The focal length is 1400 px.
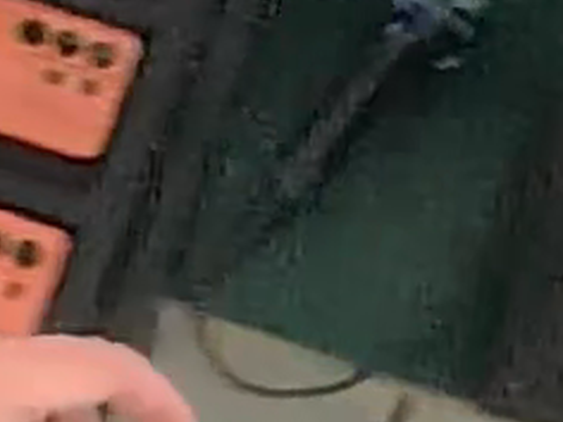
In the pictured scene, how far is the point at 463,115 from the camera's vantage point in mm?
832

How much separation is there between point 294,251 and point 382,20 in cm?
14.7

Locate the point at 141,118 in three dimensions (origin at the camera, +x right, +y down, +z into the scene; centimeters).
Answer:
(-8.1, -5.4, 80.4)

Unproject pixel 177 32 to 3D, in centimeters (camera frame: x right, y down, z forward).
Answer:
(-6.1, -10.5, 81.6)

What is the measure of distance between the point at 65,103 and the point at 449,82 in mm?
229

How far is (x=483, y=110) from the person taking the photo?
0.832 m

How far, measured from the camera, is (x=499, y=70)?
2.733ft

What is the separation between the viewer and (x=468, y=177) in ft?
2.704

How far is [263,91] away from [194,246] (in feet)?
0.333

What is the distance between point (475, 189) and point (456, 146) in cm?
2.8

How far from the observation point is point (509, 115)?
0.831 meters

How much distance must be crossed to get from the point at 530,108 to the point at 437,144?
0.191 ft

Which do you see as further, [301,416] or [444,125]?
[301,416]

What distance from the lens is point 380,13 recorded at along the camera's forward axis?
0.831 meters

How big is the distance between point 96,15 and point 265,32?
0.107 meters

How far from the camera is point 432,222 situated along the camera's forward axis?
824mm

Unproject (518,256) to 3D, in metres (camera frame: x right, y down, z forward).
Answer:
(0.136, 0.026, 0.815)

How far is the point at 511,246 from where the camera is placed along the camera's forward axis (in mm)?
816

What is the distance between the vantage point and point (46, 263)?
2.417ft

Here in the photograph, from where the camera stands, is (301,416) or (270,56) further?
(301,416)

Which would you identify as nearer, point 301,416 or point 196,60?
point 196,60
